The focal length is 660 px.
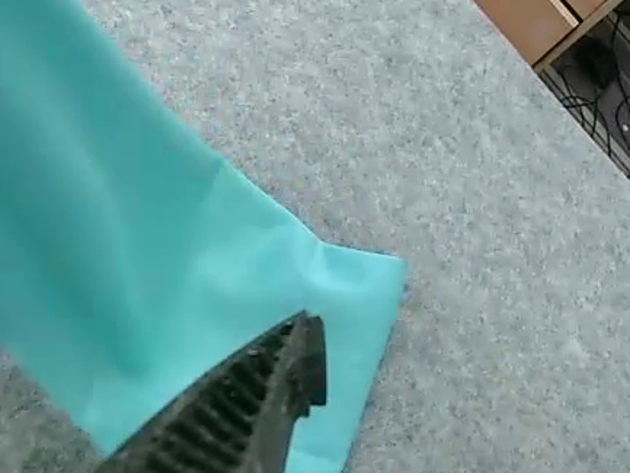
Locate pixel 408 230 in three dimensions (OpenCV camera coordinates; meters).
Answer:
(0.051, -0.003, 0.359)

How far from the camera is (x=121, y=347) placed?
0.974ft

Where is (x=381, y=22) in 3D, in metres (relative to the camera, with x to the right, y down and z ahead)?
(0.039, -0.125, 0.393)

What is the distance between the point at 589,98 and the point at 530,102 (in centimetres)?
111.6

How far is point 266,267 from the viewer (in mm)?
324

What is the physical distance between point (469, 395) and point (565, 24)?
977mm

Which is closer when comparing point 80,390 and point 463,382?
point 80,390

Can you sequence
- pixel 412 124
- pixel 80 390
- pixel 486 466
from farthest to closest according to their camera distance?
pixel 412 124 → pixel 486 466 → pixel 80 390

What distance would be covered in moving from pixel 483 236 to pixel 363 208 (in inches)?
2.86

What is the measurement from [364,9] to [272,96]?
8.3 cm

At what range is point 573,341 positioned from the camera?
1.207 ft

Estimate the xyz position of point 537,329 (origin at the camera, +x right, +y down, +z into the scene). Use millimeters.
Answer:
(124, 52, 364)

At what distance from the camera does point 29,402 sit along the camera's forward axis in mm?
287

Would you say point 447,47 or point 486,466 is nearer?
point 486,466

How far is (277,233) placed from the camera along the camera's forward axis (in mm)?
330

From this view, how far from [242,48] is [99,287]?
0.152m

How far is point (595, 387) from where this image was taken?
1.190 ft

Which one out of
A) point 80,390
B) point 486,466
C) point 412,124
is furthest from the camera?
point 412,124

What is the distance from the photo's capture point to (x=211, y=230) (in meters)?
0.322

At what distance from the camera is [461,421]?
1.104 feet

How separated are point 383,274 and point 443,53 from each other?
149 mm

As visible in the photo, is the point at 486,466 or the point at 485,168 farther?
the point at 485,168

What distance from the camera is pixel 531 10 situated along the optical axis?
1169 millimetres
